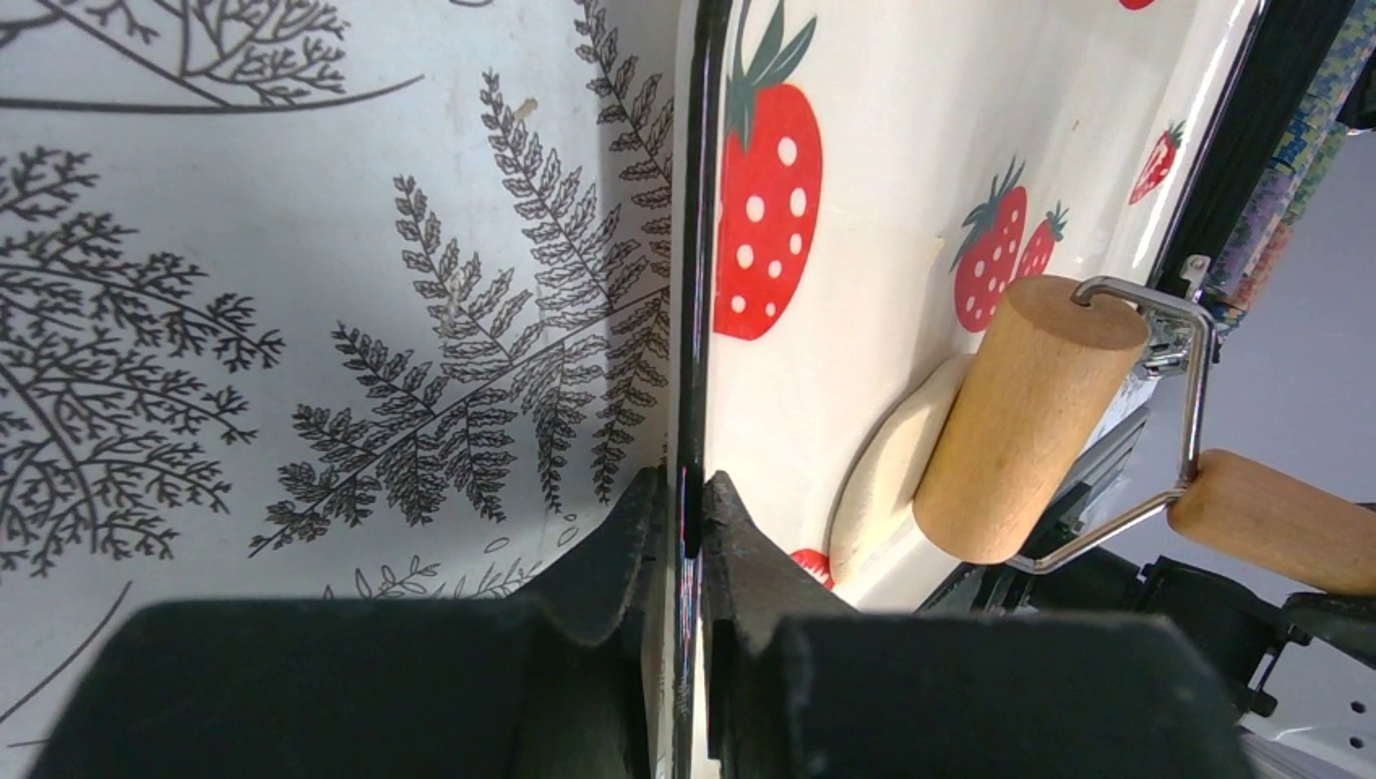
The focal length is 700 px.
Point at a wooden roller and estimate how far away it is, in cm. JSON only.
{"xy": [1063, 348], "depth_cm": 19.2}
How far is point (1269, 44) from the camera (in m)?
0.37
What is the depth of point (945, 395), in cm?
23.2
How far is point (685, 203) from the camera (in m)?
0.12
